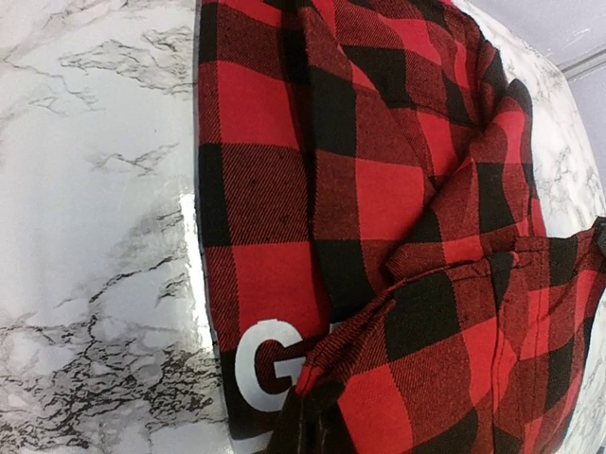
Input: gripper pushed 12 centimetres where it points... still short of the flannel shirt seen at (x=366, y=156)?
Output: no
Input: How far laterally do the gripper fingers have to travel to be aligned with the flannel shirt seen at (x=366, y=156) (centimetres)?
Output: 2.4 centimetres right
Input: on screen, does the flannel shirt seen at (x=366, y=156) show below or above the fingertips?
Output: above
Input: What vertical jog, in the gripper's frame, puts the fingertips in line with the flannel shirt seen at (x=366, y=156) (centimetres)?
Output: 6.1 centimetres up
